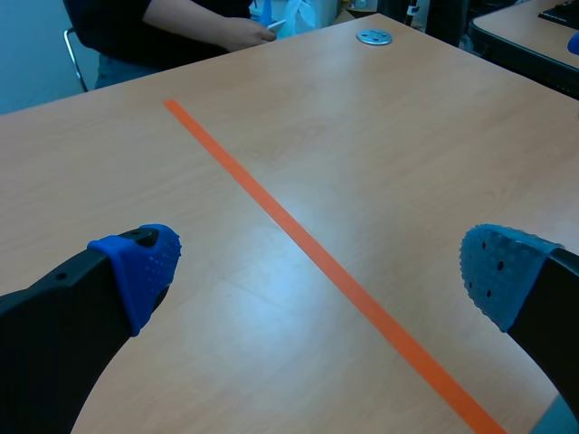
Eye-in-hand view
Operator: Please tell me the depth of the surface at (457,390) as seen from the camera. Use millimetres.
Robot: About 291 mm
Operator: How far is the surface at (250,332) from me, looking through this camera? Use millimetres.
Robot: About 314 mm
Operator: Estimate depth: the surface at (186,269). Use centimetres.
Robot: About 35.0 cm
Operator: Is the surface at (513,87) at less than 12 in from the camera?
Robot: Nope
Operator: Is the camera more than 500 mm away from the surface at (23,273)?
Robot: Nope
